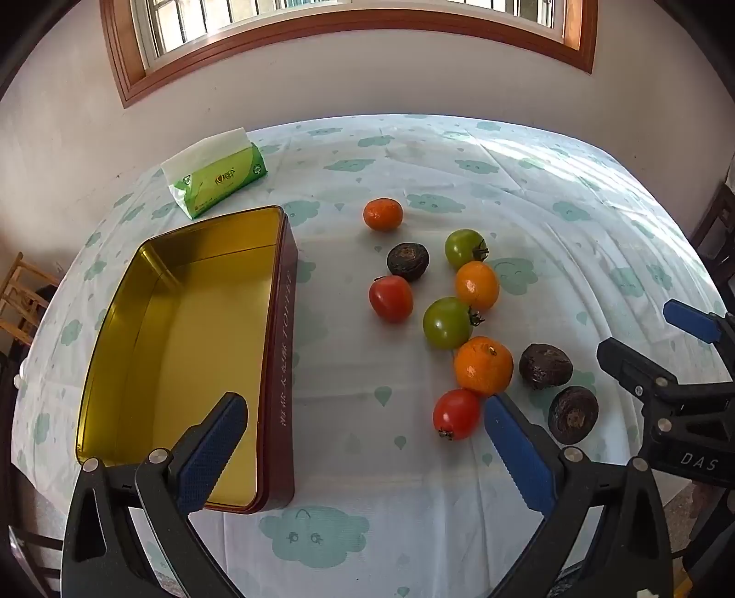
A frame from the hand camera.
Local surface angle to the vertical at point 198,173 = 34°
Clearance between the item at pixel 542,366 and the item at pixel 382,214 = 16 centimetres
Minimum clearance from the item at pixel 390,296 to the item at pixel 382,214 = 8 centimetres
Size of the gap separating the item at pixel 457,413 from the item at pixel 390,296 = 7 centimetres
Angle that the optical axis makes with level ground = 53°
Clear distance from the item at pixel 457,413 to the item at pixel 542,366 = 4 centimetres
